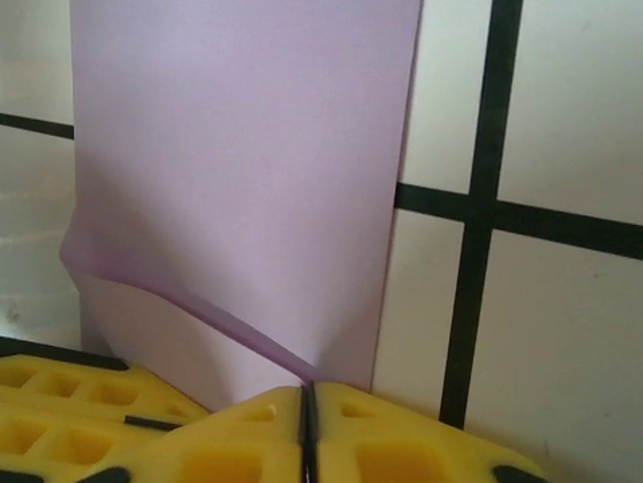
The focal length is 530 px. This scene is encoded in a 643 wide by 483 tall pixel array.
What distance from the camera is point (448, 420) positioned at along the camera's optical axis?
0.082m

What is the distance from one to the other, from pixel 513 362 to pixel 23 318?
6.72 inches

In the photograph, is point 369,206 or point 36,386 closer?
point 369,206

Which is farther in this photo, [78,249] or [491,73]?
[78,249]

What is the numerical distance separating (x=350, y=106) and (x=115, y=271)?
0.085 m

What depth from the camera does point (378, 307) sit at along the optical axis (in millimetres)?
87

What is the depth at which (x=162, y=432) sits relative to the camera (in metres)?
0.106

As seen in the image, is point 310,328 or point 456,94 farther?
point 310,328

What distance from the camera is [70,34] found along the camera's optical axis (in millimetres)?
131

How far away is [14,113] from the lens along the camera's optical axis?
160 mm

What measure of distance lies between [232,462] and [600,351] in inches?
1.95

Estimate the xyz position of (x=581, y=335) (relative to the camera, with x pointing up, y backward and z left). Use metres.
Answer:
(-0.012, -0.068, -0.032)

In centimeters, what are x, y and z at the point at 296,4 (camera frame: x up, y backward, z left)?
(3.9, -8.5, 0.4)

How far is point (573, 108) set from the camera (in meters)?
0.063

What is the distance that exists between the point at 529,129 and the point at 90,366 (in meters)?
0.111

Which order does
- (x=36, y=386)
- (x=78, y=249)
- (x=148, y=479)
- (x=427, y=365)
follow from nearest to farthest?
(x=148, y=479) < (x=427, y=365) < (x=36, y=386) < (x=78, y=249)

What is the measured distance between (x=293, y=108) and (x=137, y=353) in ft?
0.269

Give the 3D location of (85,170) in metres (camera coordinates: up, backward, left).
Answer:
(0.019, -0.138, 0.063)

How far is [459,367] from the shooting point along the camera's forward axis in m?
0.080

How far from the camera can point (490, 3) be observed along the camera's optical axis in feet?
0.219

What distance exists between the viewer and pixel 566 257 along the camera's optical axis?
0.067 meters

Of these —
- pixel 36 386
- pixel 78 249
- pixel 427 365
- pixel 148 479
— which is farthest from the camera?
pixel 78 249

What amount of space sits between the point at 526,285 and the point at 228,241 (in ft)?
0.191
